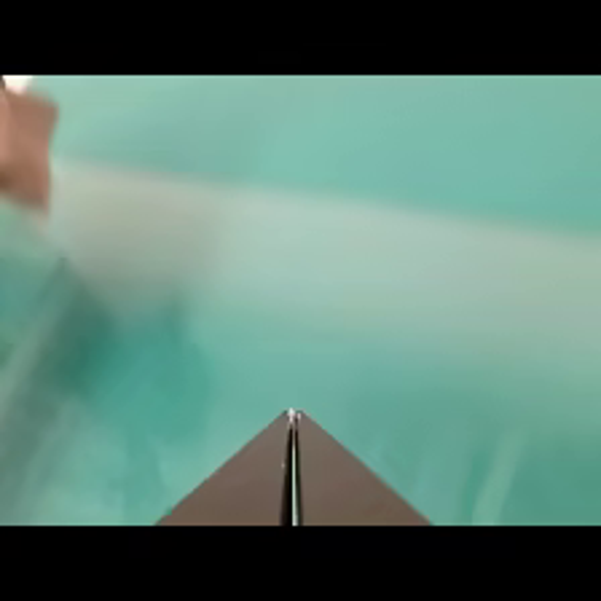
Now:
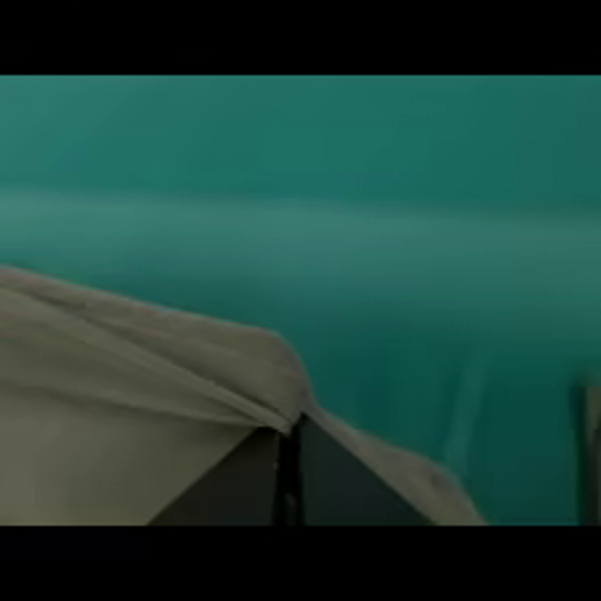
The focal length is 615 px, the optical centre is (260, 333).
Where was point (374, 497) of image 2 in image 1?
on the gripper
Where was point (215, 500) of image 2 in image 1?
on the gripper
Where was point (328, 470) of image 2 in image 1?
on the gripper
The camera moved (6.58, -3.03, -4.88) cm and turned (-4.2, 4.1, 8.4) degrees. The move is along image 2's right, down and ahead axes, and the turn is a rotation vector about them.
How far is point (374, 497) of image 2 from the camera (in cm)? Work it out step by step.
Match in image 1: it moves with the camera, so can't triangulate
Depth by eye ≈ 11.3 cm
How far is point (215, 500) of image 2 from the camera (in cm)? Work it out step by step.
Match in image 1: it moves with the camera, so can't triangulate
Depth by eye ≈ 11.3 cm
